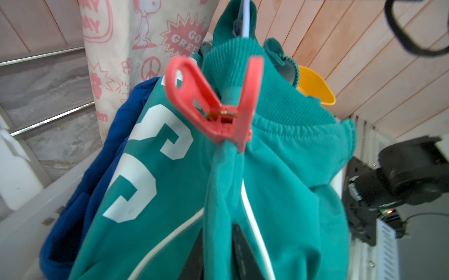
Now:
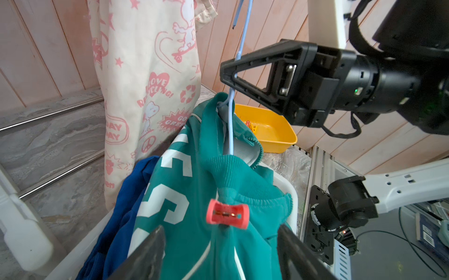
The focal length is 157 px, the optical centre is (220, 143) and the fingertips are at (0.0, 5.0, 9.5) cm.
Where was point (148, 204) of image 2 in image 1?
[142, 126]
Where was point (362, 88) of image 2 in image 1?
out of view
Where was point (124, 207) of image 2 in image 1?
[116, 142]
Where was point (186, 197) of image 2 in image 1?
[190, 132]
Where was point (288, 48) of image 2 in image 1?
out of view
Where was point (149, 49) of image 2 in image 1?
out of view
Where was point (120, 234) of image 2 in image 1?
[109, 169]
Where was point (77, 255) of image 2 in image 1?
[58, 191]
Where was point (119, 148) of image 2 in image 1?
[103, 50]
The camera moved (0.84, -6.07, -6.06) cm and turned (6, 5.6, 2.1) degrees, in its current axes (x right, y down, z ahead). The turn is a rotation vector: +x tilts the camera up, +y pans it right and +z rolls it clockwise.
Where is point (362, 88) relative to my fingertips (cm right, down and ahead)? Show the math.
Match in image 1: out of view, so can't triangulate
Estimated depth ≈ 15.2 cm
Right of the camera ≈ 13.7 cm
Down from the camera ≈ -5.0 cm
Offset = (right, down, depth) - fingertips = (13.7, -5.0, 15.2) - (0.0, 5.0, 9.5) = (13.7, -10.0, 5.7) cm
If I closed now, would that point be between the fingertips? no
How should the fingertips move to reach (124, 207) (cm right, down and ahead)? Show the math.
Match in image 1: (116, 142)
Lens distortion: small, but non-square pixels can throw off triangulation
Estimated depth ≈ 20.6 cm
Right of the camera ≈ -12.6 cm
Down from the camera ≈ 7.9 cm
Offset = (right, down, depth) - fingertips = (-12.6, 7.9, 20.6) - (0.0, 5.0, 9.5) = (-12.6, 2.9, 11.1) cm
If I closed now, would that point be between the fingertips? no
